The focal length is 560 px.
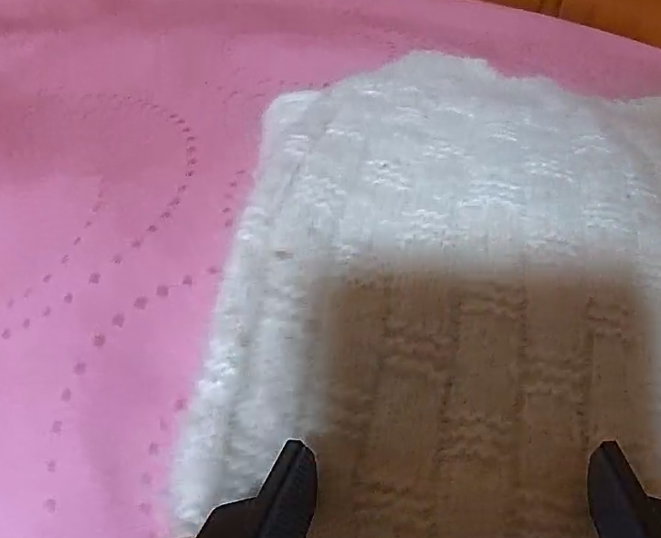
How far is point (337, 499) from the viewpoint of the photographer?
0.113 m

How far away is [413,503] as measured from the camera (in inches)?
4.39

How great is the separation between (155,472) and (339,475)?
0.071m

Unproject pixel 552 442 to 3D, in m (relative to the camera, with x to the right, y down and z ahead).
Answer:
(0.050, 0.040, 0.117)

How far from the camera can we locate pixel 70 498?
5.88 inches

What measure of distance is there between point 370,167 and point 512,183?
4.6 centimetres

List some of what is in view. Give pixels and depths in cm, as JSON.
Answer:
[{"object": "white knitted sweater", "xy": [546, 290], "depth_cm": 14.4}]

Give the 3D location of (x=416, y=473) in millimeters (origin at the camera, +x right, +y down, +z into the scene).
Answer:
(18, 44, 115)

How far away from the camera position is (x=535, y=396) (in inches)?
4.93

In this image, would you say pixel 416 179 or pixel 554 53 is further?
pixel 554 53

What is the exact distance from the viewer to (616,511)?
0.276ft

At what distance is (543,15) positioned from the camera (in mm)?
439

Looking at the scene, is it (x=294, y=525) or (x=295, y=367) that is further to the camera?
(x=295, y=367)

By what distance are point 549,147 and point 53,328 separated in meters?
0.191

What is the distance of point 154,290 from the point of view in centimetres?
20.6

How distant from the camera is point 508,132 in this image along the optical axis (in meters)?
0.191

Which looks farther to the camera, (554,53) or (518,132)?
(554,53)

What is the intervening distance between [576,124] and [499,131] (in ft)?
0.110
